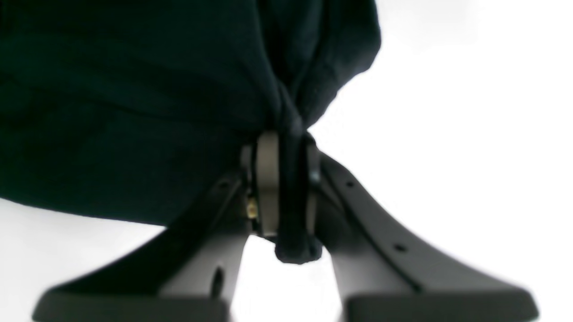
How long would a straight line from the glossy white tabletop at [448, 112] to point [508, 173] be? 4.5 cm
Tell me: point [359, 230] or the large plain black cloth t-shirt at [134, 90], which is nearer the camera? point [359, 230]
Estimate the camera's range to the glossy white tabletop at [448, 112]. 12.9 cm
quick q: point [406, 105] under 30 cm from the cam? yes
